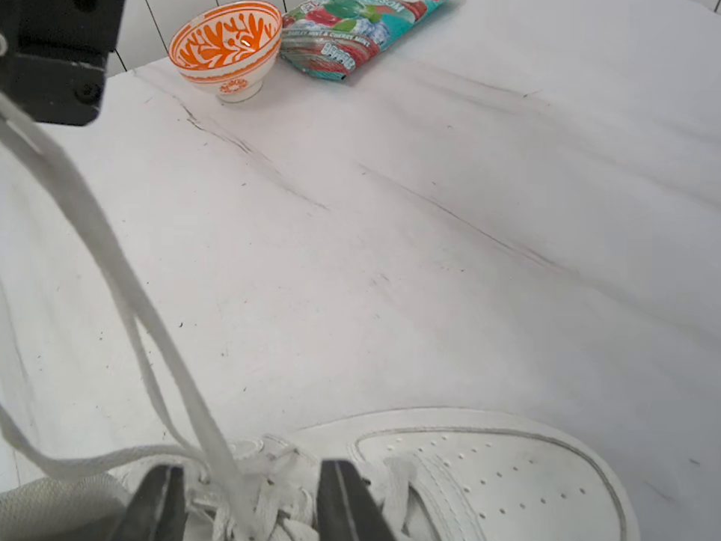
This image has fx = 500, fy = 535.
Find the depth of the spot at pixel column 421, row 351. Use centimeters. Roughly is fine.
It's about 32 cm away.
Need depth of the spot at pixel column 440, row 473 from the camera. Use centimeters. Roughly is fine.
Roughly 22 cm from the viewpoint.
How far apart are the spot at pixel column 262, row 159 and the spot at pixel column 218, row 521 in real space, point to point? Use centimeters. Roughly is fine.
About 30 cm.
